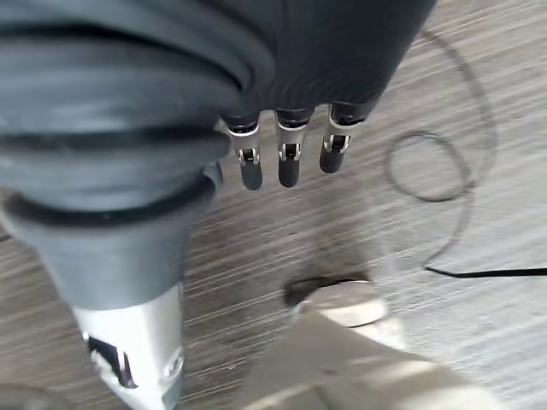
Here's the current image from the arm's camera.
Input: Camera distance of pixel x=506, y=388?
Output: 23.2 in
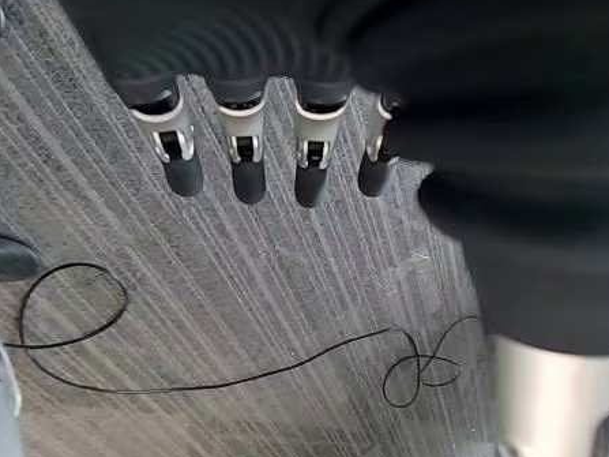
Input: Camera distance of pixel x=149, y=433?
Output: 33.0 in
